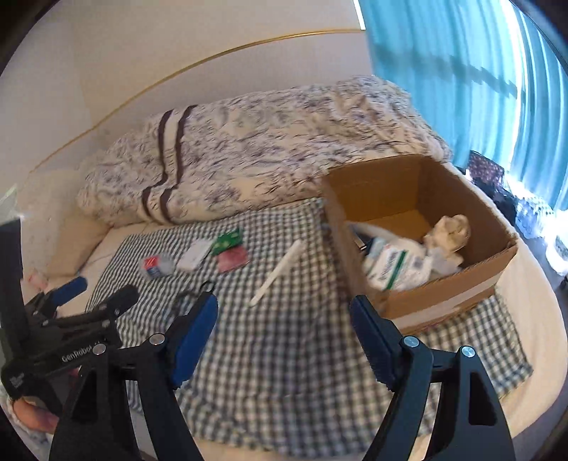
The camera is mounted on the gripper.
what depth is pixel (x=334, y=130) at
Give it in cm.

61.9 cm.

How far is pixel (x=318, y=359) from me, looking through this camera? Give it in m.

0.285 m.

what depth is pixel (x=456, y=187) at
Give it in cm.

28.0 cm.

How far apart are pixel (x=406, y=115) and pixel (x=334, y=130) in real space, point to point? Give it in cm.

26.7 cm.

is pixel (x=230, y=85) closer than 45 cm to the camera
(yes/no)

No.

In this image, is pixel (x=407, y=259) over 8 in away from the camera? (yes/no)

Yes.

